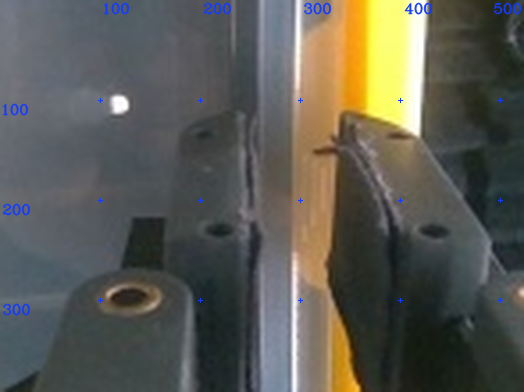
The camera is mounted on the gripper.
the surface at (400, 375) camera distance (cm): 8
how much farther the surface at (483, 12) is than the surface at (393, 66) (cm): 180
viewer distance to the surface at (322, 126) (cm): 10
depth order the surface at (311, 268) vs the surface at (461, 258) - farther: surface at (311, 268)
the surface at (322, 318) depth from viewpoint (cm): 11
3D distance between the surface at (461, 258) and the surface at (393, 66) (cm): 3
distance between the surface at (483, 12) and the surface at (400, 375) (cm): 194
